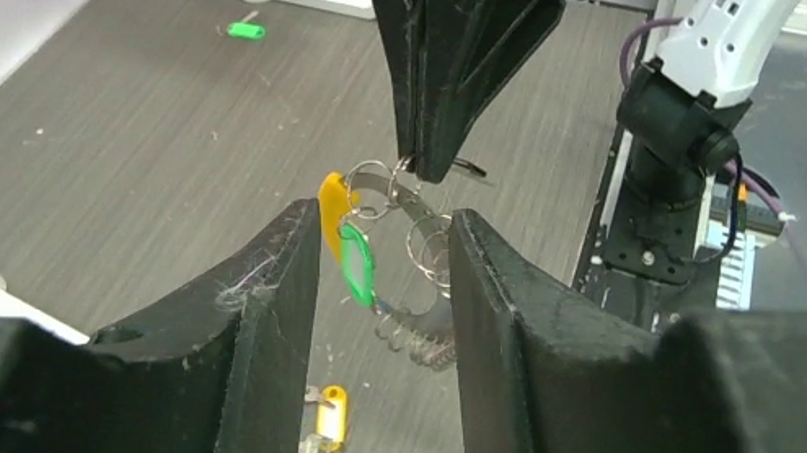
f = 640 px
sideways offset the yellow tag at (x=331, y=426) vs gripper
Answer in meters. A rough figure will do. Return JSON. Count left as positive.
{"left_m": 0.04}
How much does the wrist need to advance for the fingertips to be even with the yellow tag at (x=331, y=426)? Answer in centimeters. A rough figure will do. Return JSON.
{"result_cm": 6}
